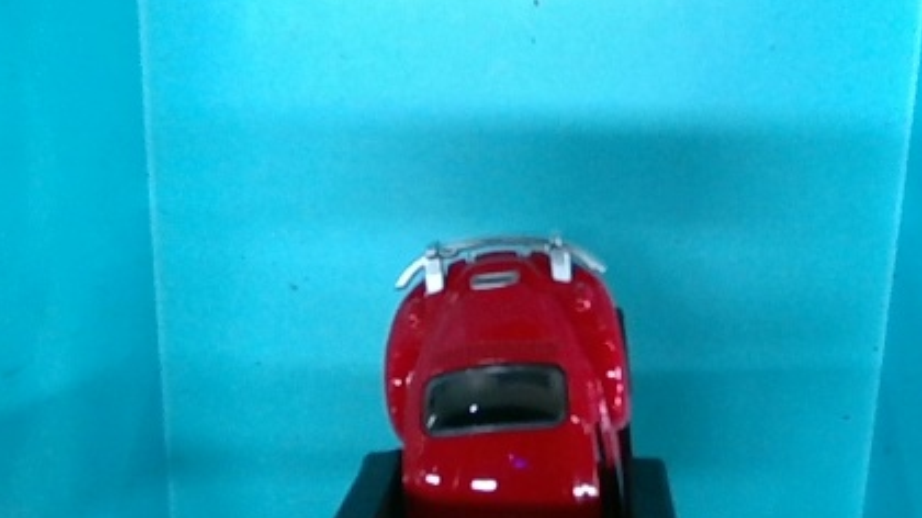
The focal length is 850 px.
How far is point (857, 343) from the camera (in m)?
0.264
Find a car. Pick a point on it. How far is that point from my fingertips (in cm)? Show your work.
Where the fingertips would meet: at (520, 508), depth ≈ 16.4 cm
Car: at (506, 350), depth ≈ 14.9 cm
Forward = object depth - fingertip depth = 14.9 - 16.4 = -1.5 cm
Right of the fingertips ≈ -0.2 cm
Down from the fingertips ≈ -3.3 cm
Straight-line distance = √(forward² + right² + down²) = √((-1.5)² + (-0.2)² + (-3.3)²) = 3.6 cm
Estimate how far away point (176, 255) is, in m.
0.251
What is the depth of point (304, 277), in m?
0.254
